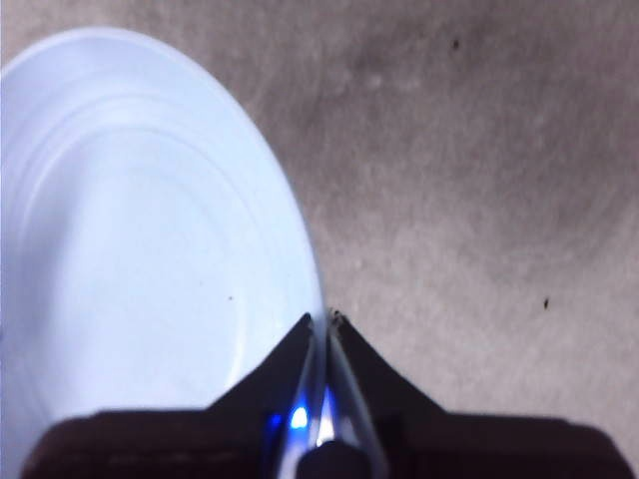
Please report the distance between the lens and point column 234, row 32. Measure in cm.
About 35.7 cm.
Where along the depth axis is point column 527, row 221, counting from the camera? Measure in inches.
About 10.7 in.
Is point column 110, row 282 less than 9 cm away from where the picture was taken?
No.
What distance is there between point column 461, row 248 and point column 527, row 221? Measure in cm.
About 4.3 cm.
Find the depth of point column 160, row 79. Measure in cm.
About 18.7 cm.
